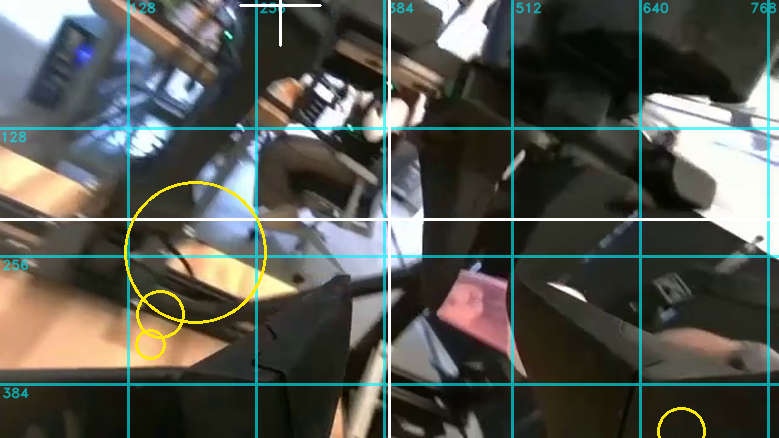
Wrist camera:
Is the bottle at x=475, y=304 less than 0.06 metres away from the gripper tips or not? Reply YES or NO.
YES

